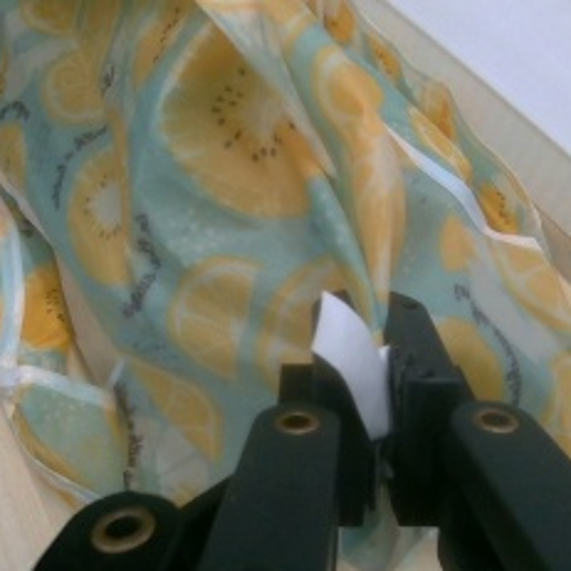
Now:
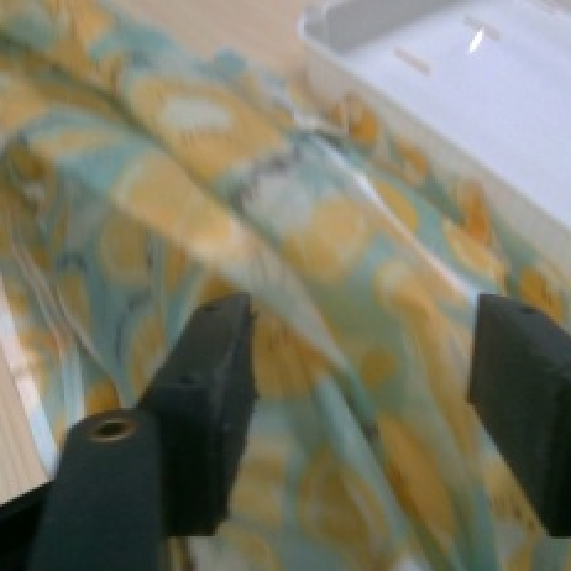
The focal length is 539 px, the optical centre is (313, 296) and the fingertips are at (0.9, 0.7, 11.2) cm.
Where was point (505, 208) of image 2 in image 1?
[480, 124]
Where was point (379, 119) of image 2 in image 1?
[355, 13]
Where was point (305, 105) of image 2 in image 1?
out of view
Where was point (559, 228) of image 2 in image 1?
[565, 158]
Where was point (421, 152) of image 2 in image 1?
[393, 50]
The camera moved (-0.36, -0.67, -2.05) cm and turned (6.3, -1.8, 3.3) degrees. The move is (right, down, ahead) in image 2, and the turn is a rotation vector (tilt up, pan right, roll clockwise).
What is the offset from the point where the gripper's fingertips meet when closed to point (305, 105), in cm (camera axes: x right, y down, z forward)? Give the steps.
Match in image 1: out of view, so can't triangulate
Estimated depth ≈ 33.4 cm
Right of the camera = (x - centre x) × depth / focal length = (305 - 313) × 33.4 / 539 = -0.5 cm
Down from the camera = (y - centre y) × depth / focal length = (105 - 296) × 33.4 / 539 = -11.8 cm
Offset = (right, down, depth) - fingertips = (-0.5, -11.8, 33.4) - (0.9, 0.7, 11.2) = (-1.4, -12.5, 22.2) cm
Between the fingers? no
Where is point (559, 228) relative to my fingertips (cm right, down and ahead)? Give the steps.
Match in image 1: (565, 158)
Lens distortion: small
With the camera's turn undone = (565, 158) rotated by (-6.3, 1.8, -3.3) degrees = (573, 204)
Parallax in y = 204 - 228 = -24 px
Pixels from centre = 204 - 296 = -92 px
Depth = (focal length × move down - pixels from centre × move ahead) / parallax = (539 × (-0.67) - (-92) × (-2.05)) / (-24) = (-361.13 - 188.6) / (-24) = -549.73 / (-24) = 22.9 cm
Right of the camera = (x - centre x) × depth / focal length = (559 - 313) × 22.9 / 539 = 10.5 cm
Down from the camera = (y - centre y) × depth / focal length = (228 - 296) × 22.9 / 539 = -2.9 cm
Offset = (right, down, depth) - fingertips = (10.5, -2.9, 22.9) - (0.9, 0.7, 11.2) = (9.6, -3.6, 11.7) cm
Between the fingers? no
